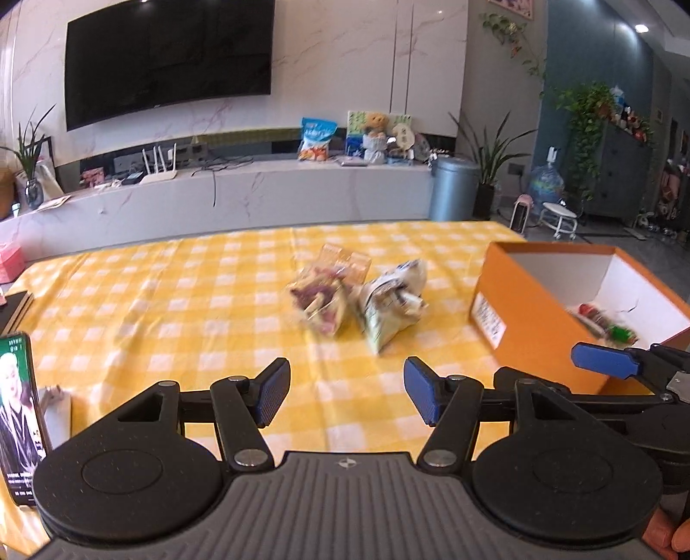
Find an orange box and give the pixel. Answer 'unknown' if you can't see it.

column 518, row 315

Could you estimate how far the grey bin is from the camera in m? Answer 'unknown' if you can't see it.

1.54

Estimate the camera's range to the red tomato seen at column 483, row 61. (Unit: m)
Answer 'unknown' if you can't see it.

unknown

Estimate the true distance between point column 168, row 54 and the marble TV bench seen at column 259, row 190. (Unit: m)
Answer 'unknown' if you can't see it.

0.92

